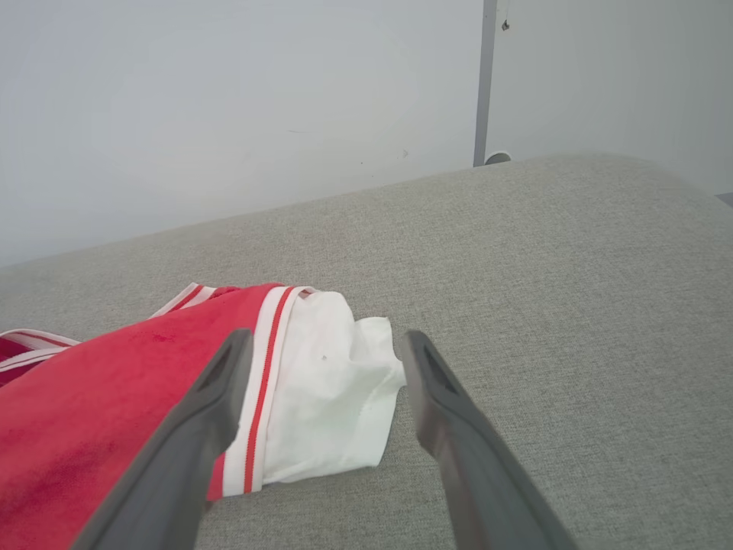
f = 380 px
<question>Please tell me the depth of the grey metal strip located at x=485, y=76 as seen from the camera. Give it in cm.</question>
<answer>About 53.7 centimetres.</answer>
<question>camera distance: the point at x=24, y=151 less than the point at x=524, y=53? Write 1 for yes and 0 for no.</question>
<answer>1</answer>
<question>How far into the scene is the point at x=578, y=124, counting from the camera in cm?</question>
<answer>About 63.7 centimetres.</answer>
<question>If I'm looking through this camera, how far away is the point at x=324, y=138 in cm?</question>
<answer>About 52.2 centimetres.</answer>
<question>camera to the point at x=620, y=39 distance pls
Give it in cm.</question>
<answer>About 56.3 centimetres.</answer>
